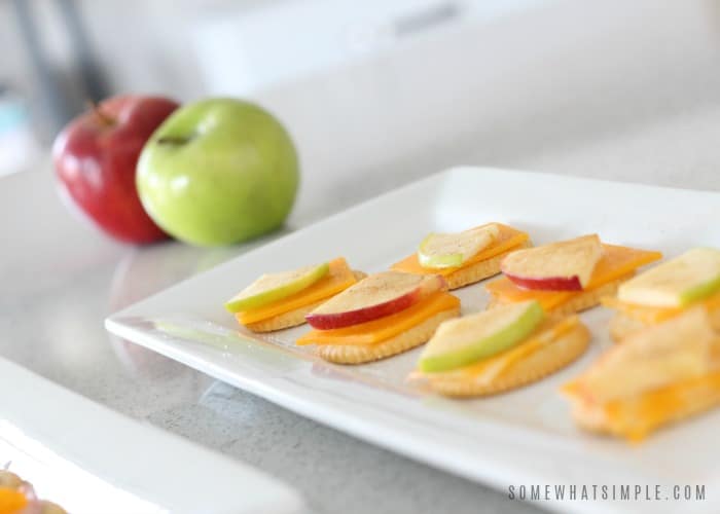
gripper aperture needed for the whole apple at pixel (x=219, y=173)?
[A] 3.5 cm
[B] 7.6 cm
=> B
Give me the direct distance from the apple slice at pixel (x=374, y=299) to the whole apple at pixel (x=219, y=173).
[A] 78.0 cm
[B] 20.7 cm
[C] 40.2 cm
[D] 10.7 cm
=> B
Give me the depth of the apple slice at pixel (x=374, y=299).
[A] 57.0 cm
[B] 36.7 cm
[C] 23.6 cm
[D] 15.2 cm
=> A
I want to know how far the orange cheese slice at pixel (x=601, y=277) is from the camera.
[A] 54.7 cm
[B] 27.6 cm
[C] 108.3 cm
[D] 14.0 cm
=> A
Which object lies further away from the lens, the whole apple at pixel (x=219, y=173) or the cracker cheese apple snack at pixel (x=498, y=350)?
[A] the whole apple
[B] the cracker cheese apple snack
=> A
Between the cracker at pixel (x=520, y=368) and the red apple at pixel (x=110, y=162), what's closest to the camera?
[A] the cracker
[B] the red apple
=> A
